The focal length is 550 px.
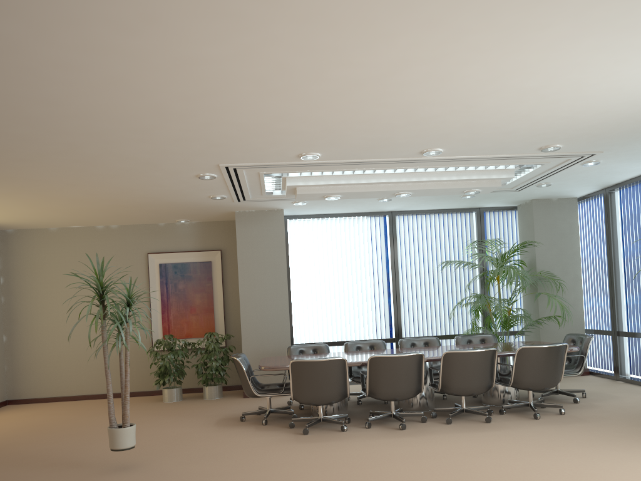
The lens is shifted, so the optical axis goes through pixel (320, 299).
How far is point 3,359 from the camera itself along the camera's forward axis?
9.54 meters

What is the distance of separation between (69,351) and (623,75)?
902cm

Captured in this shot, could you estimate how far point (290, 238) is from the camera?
9801 mm

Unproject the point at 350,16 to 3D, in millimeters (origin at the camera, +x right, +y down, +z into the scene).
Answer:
(166, -1580, 3086)

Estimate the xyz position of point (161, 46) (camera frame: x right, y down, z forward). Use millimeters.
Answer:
(-954, -1517, 3317)

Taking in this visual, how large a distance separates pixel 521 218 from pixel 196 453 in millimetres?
7099

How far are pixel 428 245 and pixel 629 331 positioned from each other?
3497mm

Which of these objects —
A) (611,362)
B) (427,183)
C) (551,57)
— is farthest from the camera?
(611,362)

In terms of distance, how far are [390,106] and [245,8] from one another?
188 centimetres

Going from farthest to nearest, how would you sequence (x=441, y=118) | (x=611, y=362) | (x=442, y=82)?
1. (x=611, y=362)
2. (x=441, y=118)
3. (x=442, y=82)

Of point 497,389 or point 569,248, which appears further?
point 569,248

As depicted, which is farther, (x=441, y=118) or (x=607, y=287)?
(x=607, y=287)

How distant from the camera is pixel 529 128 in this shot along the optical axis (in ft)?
17.6

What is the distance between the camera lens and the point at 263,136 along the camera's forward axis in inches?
203

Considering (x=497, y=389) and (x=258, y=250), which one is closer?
(x=497, y=389)

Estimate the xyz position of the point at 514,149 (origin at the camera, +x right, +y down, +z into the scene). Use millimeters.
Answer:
(2139, -1654, 6095)

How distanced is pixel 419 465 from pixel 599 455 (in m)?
1.57

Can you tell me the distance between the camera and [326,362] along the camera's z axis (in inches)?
239

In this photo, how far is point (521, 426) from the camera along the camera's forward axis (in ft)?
19.8

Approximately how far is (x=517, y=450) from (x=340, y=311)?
5112 mm

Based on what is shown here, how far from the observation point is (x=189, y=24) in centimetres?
307

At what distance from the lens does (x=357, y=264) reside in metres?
9.91

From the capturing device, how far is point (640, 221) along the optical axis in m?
8.17
